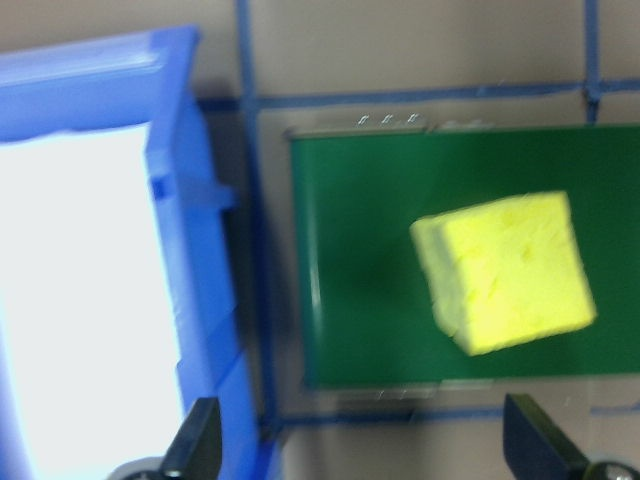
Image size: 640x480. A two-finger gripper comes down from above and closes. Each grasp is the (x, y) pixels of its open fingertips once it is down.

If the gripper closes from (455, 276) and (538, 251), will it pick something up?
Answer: No

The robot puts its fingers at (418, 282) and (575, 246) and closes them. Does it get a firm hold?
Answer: Yes

